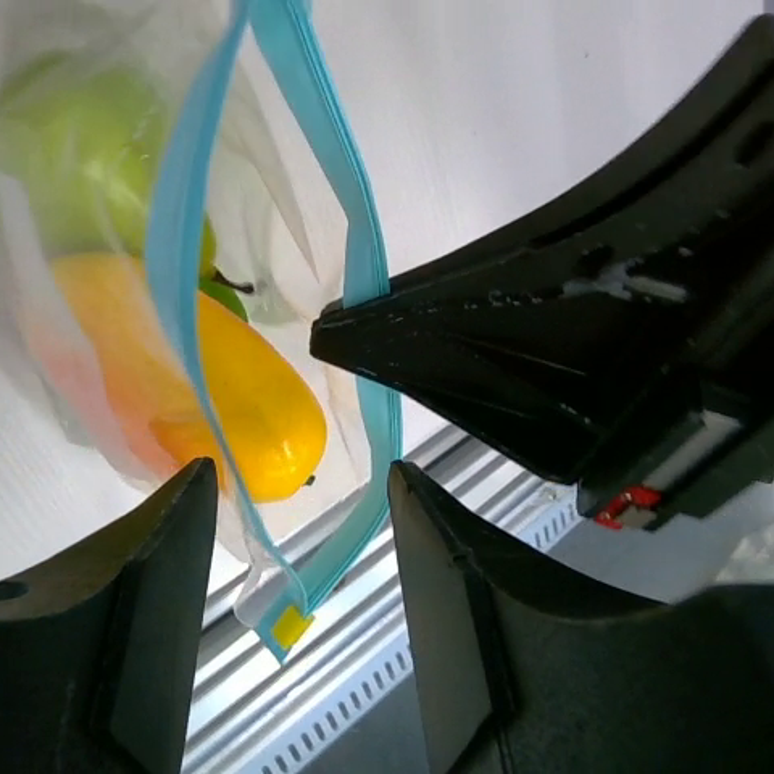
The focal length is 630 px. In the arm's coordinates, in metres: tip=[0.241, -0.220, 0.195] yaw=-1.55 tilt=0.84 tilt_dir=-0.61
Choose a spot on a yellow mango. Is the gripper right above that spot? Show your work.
Yellow mango: at (268, 410)
Going straight down, the gripper lands at: (229, 431)
Gap right in the image ~ 0.012 m
Gap up in the image ~ 0.005 m
Image right, in the arm's axes = (cos(yaw), sin(yaw)) = (cos(-1.55), sin(-1.55)) = (0.021, -1.000)
Image up, in the arm's axes = (-sin(yaw), cos(yaw)) = (1.000, 0.021)
Move = gap right * image right + gap up * image up = 0.012 * (0.021, -1.000) + 0.005 * (1.000, 0.021) = (0.005, -0.012) m
Target = tip + move = (0.241, -0.220) + (0.005, -0.012) = (0.246, -0.232) m
Distance to move = sqrt(0.005**2 + (-0.012)**2) = 0.013 m
Lined up (within 0.02 m)? 0.013 < 0.02, so yes
